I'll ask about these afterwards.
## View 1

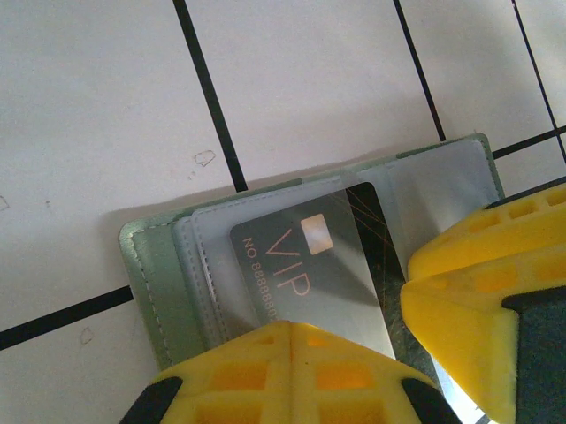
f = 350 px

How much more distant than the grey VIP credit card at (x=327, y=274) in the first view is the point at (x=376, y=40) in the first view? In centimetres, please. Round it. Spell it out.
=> Four centimetres
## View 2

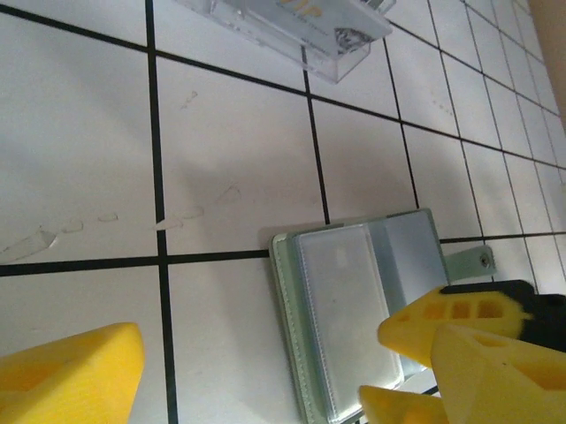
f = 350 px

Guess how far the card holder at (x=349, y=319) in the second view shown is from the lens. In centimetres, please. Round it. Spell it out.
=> Nineteen centimetres
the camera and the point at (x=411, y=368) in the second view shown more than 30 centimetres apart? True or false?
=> False
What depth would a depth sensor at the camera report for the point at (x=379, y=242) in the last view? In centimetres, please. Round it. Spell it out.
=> Twenty-two centimetres
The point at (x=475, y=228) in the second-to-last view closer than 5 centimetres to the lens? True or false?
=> False
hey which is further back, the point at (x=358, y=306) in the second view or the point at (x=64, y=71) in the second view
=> The point at (x=358, y=306) in the second view
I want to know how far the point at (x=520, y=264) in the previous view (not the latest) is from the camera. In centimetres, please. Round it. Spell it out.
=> Nine centimetres
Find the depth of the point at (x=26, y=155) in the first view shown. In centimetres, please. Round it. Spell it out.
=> Eight centimetres
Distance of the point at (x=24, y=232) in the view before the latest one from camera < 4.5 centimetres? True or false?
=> False
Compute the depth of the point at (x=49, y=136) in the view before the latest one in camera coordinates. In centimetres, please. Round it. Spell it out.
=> Nine centimetres
